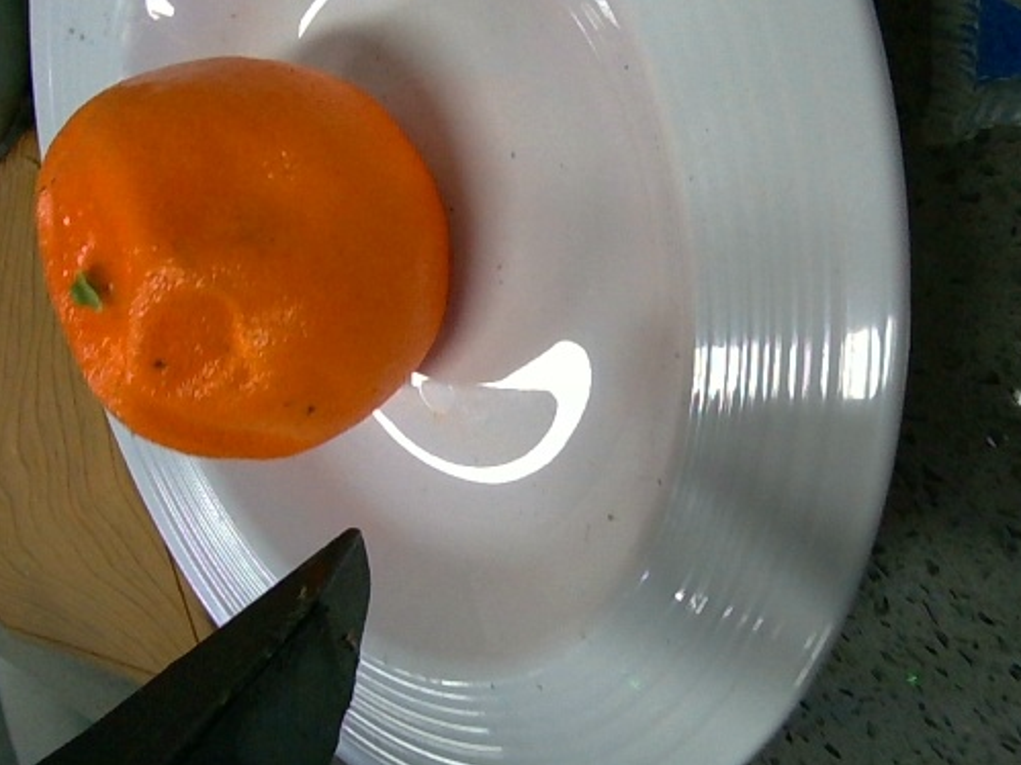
- Can I get the width of the orange?
- ~7.1 cm
- Which one is more distant from the lens: the orange or the plate?
- The orange
